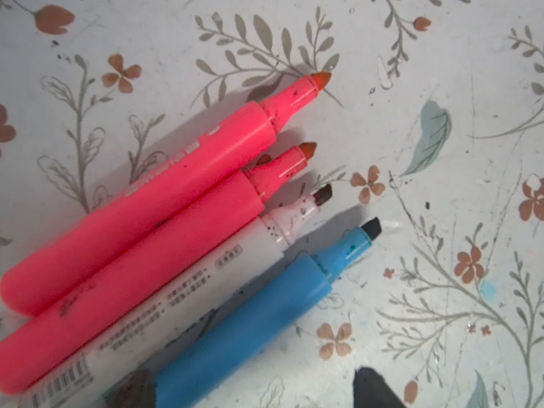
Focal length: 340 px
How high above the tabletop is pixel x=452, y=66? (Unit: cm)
0.0 centimetres.
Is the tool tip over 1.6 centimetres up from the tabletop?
Yes.
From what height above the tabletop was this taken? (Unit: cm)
12.0 centimetres.
